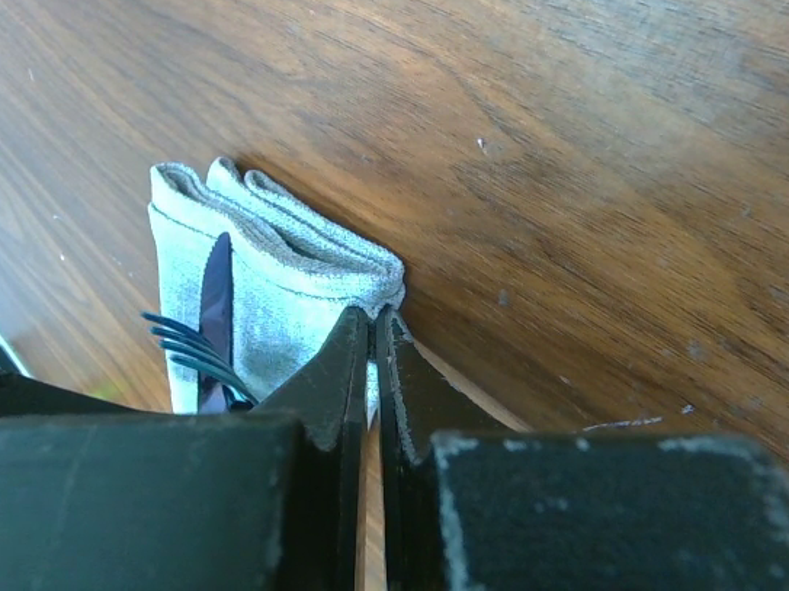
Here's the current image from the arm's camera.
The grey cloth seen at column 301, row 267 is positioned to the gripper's left.
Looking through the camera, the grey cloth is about 14.7 centimetres away.
